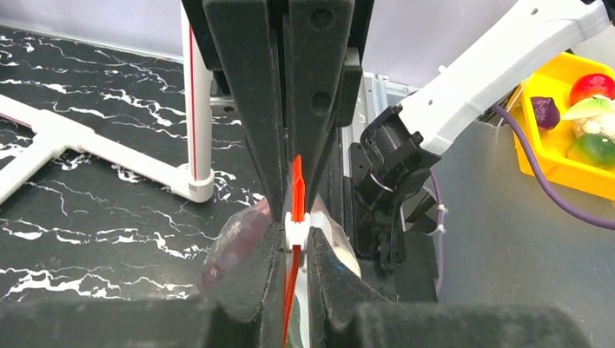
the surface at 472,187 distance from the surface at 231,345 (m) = 0.64
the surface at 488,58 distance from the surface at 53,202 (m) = 0.51
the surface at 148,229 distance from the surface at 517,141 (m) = 0.65
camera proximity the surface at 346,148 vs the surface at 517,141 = surface at 346,148
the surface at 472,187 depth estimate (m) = 0.61
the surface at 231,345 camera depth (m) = 0.04
